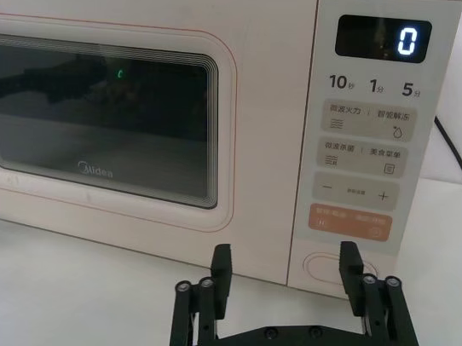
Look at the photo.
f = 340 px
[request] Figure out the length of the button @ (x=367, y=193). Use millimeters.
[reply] 58 millimeters
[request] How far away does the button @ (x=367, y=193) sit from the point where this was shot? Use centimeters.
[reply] 23.6 centimeters
